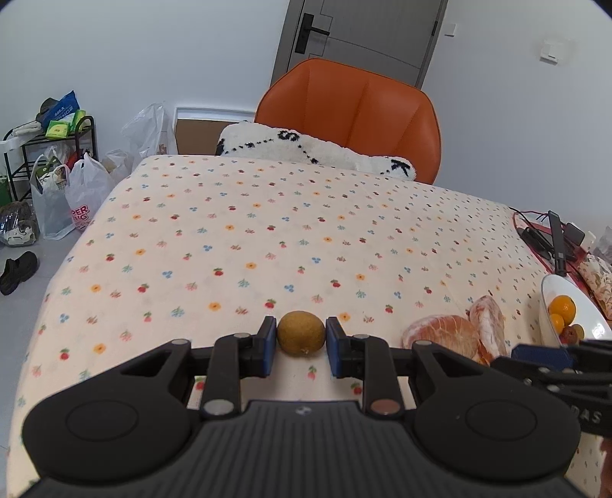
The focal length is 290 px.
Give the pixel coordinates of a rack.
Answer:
(26, 159)

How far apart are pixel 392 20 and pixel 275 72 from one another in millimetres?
749

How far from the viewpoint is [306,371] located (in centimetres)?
15.7

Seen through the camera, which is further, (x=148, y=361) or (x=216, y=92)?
(x=216, y=92)

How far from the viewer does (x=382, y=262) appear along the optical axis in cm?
25.2

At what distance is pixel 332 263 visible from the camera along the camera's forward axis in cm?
23.6

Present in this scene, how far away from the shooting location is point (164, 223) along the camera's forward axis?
0.228 meters

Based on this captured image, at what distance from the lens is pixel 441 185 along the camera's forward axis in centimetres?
134.3

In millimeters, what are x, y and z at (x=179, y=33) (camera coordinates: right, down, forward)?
(-619, -1115, 1003)

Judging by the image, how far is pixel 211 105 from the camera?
1.325m

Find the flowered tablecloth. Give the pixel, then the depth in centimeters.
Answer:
[268,230], 25.3 centimeters

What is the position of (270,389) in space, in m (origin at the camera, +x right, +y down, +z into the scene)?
(-0.018, 0.072, 0.144)

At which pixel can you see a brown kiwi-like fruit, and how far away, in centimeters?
[301,334], 14.6 centimeters

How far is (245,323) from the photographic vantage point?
0.173 metres

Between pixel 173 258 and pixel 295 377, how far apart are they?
0.409 ft

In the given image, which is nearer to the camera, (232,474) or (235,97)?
(232,474)

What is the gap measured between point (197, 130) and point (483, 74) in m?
1.481

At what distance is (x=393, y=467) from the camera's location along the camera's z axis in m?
0.041

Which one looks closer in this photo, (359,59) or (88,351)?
(88,351)

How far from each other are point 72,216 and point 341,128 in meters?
1.216
